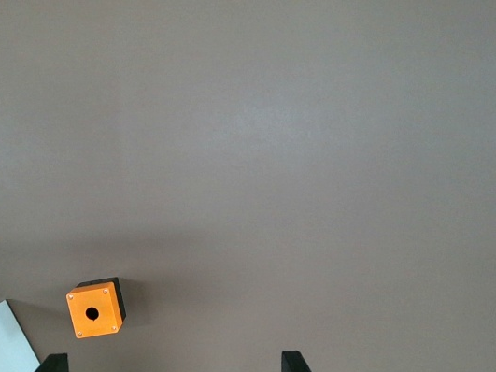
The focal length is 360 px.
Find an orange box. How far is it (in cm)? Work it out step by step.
Pixel: (96, 306)
Edge pixels: (90, 281), (102, 334)
Apparent span = sqrt((102 - 90)^2 + (334 - 281)^2) = 54 px
True span ≈ 8.8 cm
Distance = focal length * true span / apparent span = 360 * 8.8 / 54 = 58.7 cm
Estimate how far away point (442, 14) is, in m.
0.560
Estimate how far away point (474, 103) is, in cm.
57.9
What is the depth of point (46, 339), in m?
0.664
